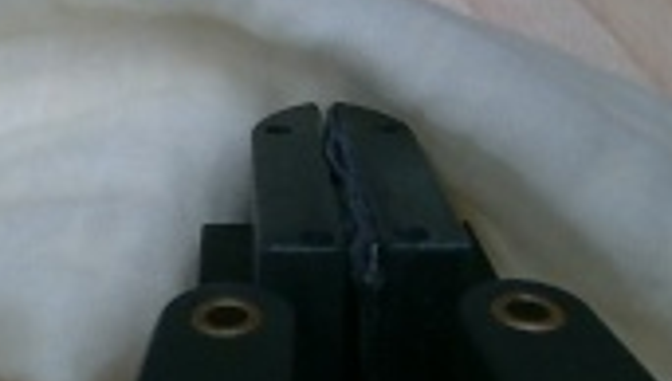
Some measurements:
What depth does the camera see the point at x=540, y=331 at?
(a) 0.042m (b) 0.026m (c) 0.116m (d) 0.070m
d

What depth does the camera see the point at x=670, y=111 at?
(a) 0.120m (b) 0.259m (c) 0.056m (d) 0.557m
a

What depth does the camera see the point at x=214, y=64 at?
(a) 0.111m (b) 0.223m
a

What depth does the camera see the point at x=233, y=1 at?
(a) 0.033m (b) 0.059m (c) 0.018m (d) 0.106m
d

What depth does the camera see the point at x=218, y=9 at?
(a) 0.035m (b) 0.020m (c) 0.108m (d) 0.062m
c

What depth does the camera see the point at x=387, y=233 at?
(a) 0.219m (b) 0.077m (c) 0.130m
b

